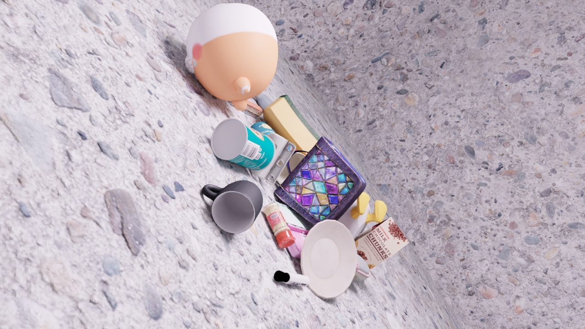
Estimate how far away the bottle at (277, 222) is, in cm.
99.3
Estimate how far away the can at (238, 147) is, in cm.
103.6
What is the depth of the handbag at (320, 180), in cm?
117.0
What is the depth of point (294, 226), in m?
1.101
